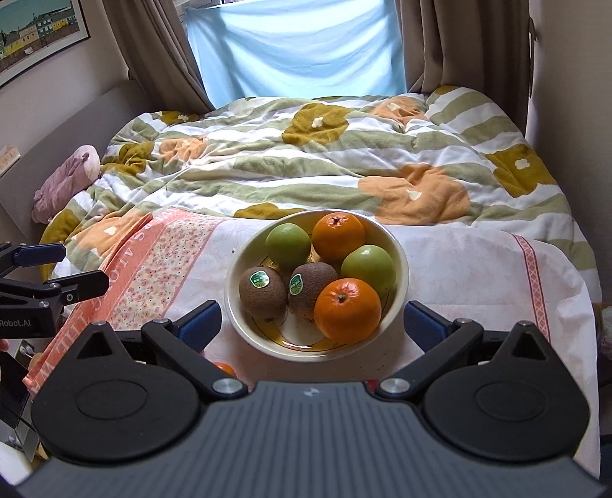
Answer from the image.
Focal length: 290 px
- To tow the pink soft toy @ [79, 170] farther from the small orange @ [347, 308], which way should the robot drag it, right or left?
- Left.
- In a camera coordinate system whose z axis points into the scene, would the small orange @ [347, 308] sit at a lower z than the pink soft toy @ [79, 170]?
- Yes.
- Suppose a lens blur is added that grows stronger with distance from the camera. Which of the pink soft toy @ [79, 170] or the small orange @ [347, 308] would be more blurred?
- The pink soft toy.
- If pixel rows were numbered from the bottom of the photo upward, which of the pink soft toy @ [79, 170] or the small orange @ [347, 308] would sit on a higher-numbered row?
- The pink soft toy.
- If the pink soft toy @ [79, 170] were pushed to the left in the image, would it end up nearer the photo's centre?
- No.
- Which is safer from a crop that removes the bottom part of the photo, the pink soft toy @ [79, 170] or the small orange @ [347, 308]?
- The pink soft toy.
